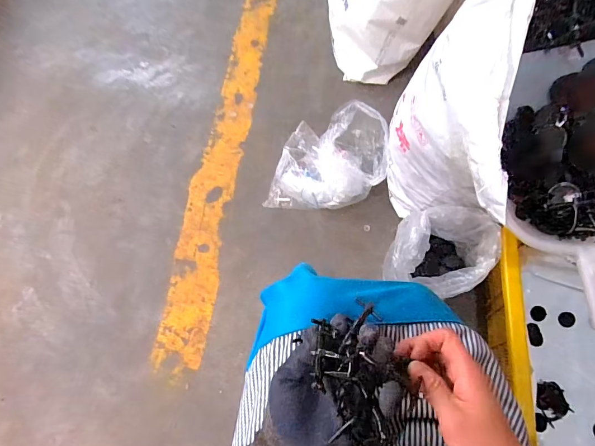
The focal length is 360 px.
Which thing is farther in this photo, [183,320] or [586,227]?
[183,320]

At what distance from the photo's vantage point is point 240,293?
0.977 meters

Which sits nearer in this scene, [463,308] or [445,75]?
[445,75]

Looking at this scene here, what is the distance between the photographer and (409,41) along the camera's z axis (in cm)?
100.5

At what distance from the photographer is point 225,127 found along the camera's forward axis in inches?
46.75

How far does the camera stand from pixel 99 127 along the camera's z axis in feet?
4.121

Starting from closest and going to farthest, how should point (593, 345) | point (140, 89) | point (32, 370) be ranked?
1. point (593, 345)
2. point (32, 370)
3. point (140, 89)

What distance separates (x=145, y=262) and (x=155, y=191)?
0.229 m

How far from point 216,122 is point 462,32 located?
2.916ft

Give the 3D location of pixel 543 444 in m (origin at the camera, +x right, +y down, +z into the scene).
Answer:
(0.513, 0.463, 0.712)

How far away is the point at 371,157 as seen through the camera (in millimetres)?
993

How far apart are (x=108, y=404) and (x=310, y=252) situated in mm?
616

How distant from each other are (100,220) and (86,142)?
30.5cm

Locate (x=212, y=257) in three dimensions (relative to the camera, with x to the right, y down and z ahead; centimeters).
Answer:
(-23.4, 9.7, 102.1)

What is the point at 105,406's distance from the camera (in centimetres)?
90.9

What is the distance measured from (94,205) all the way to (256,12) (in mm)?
925

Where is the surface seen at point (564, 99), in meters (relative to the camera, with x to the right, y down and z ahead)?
(0.340, -0.157, 0.432)

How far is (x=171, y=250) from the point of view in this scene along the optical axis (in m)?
1.059

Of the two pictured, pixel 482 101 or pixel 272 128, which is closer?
pixel 482 101

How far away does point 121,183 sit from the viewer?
116.4 cm

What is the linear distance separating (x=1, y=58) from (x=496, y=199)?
1.744m

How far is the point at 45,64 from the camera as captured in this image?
4.583ft

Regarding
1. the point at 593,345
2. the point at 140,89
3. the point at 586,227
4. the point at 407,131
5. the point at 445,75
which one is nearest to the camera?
the point at 586,227
